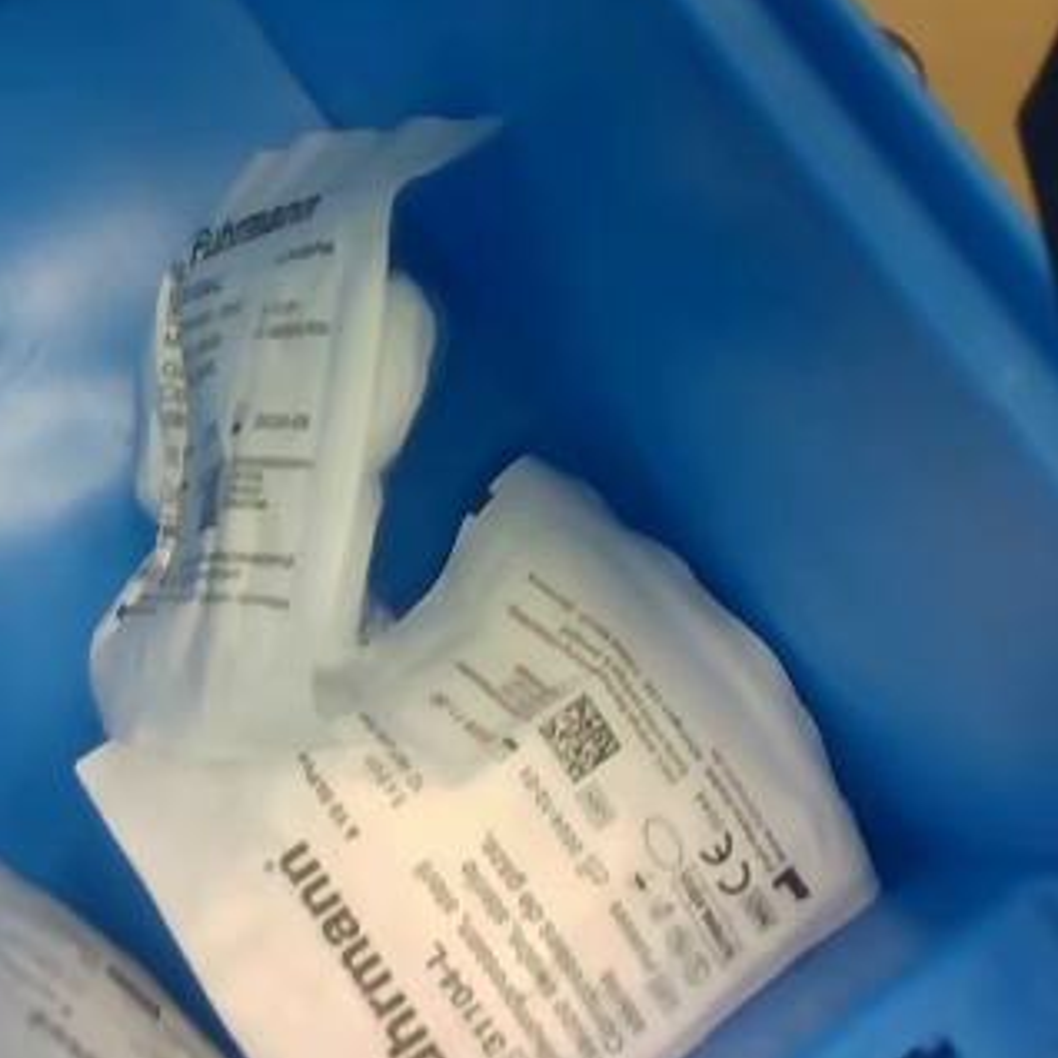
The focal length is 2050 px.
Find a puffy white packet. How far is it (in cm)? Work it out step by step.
Pixel: (457, 919)
Opposite edges: (226, 1022), (768, 652)
Size in pixels = sqrt((768 - 226)^2 + (1022 - 652)^2) = 656 px
True size: about 8.2 cm
Depth = focal length * true size / size in pixels = 2050 * 8.2 / 656 = 25.6 cm
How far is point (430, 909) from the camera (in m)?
0.241
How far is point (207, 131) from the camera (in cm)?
30.9
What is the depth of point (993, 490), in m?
0.191
